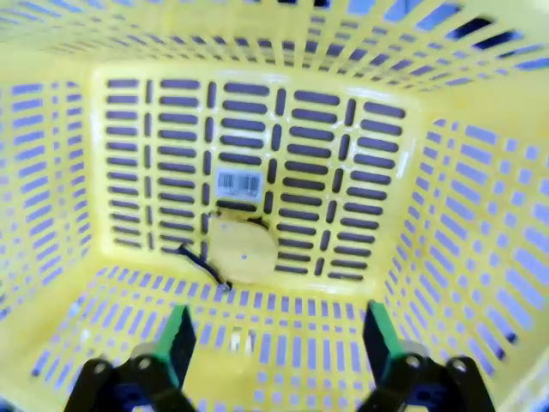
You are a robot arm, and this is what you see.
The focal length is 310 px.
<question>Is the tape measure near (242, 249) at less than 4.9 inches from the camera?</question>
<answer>nope</answer>
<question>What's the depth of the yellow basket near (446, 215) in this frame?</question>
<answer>7.2 inches</answer>
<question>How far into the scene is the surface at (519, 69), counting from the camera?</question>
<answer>3.4 inches</answer>
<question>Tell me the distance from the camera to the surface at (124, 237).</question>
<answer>11.2 inches</answer>
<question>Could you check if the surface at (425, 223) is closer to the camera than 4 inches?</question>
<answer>nope</answer>
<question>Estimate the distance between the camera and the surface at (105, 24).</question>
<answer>4.3 inches</answer>
